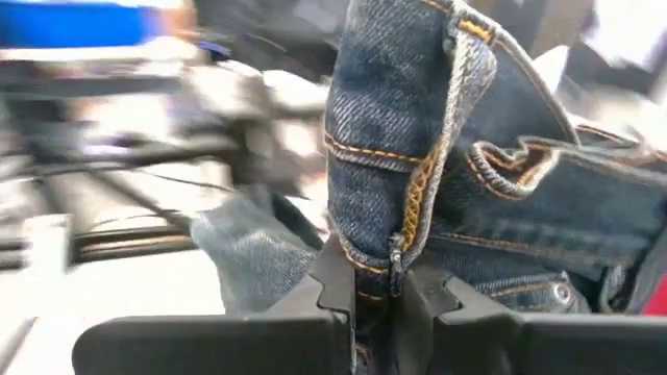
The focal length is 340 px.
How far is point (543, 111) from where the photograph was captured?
111mm

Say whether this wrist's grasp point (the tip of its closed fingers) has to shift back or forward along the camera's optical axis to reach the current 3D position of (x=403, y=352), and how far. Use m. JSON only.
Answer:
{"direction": "back", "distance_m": 0.027}

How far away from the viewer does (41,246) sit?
520mm

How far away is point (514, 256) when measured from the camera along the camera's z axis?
0.385ft

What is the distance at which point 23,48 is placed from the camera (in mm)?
1508

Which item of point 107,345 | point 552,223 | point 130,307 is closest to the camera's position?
point 107,345

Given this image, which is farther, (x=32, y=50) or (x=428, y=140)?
(x=32, y=50)

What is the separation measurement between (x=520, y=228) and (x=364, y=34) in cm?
8.3

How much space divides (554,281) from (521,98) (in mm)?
66

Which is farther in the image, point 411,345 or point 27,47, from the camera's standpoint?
point 27,47

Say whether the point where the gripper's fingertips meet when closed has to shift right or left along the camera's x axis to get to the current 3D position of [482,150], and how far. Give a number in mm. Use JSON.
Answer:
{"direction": "right", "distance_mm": 34}

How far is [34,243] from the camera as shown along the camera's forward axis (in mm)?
519

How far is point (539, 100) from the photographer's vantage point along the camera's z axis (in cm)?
10.8

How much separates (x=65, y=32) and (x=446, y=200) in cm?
207.9

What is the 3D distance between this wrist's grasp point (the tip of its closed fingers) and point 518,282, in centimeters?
5.4

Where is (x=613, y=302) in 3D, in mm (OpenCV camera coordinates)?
(114, 47, 138)

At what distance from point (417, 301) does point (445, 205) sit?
43mm

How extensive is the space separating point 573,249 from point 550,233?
0.01 m

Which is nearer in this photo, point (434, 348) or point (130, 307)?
point (434, 348)

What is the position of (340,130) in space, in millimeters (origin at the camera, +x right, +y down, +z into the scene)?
(0, -15, 89)

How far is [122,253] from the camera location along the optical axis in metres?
0.62

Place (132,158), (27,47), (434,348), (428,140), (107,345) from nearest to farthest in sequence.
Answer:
1. (107,345)
2. (434,348)
3. (428,140)
4. (132,158)
5. (27,47)

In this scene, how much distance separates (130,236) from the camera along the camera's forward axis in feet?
2.11

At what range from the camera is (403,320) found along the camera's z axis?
0.08 meters

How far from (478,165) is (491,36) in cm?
3.6

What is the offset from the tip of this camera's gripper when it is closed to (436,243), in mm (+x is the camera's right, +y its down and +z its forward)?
(21, -1, 1)

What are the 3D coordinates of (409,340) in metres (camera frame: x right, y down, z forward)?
(0.016, 0.035, 0.078)
